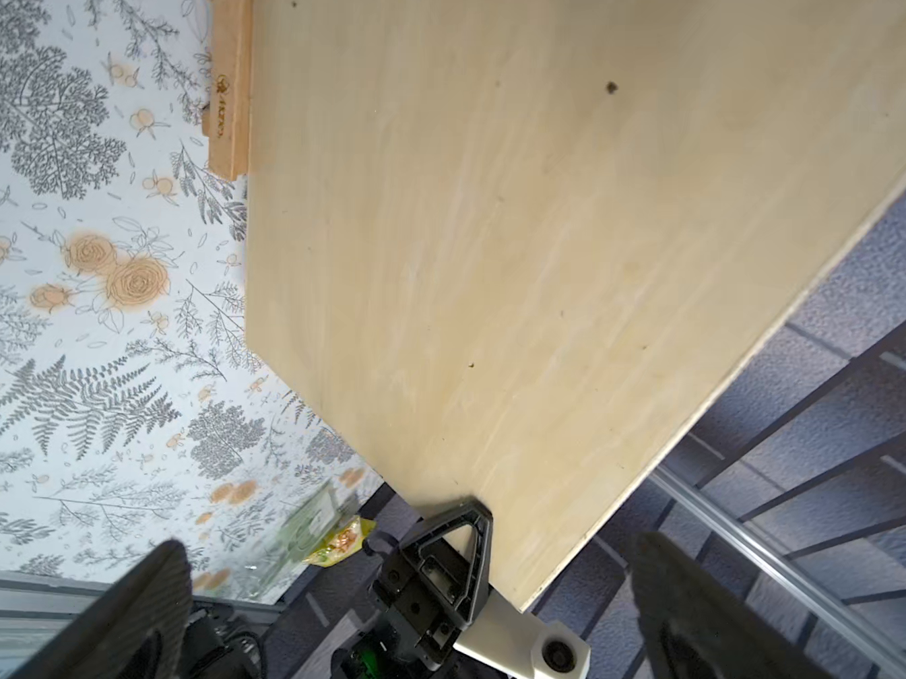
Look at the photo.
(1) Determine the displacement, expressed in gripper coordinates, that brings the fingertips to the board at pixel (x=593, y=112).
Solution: Right: 70 mm, then up: 69 mm, then forward: 117 mm.
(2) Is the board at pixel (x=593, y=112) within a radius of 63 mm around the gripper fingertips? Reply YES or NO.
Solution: NO.
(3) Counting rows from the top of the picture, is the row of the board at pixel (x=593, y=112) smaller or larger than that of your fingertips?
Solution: Smaller.
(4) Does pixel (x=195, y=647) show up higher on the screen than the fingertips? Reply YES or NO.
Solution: NO.
